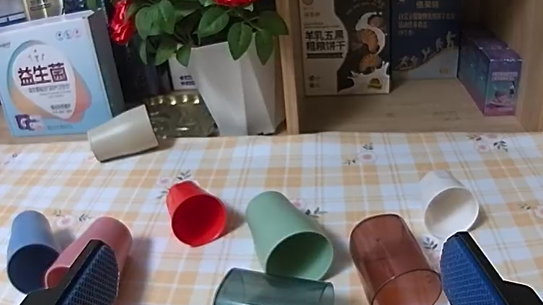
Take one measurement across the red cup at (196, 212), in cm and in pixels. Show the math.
True size ≈ 6.4 cm
Edge pixels: (170, 218), (224, 207)
Size in pixels = √((224 − 170)² + (218 − 207)²) = 55 px
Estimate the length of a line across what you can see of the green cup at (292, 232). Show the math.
True size ≈ 6.5 cm
Edge pixels: (260, 261), (311, 217)
Size in pixels = √((311 − 260)² + (261 − 217)²) = 67 px
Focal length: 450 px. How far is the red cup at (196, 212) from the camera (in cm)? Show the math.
Distance = focal length × true size / size in pixels = 450 × 6.4 / 55 = 52.4 cm
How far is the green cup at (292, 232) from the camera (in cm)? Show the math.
Distance = focal length × true size / size in pixels = 450 × 6.5 / 67 = 43.7 cm
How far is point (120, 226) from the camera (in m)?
0.47
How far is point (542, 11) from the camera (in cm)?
61.4
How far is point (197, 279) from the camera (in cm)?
45.7
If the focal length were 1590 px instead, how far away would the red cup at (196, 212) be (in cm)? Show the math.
Distance = focal length × true size / size in pixels = 1590 × 6.4 / 55 = 185.0 cm
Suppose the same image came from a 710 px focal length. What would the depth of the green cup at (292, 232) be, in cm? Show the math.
Distance = focal length × true size / size in pixels = 710 × 6.5 / 67 = 68.9 cm
